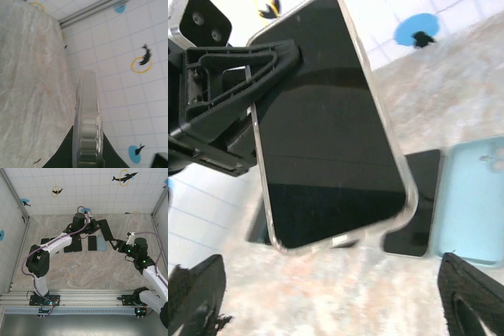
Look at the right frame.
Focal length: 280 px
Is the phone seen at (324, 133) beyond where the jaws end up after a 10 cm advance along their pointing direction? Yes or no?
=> No.
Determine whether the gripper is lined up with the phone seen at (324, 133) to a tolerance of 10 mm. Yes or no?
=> No.
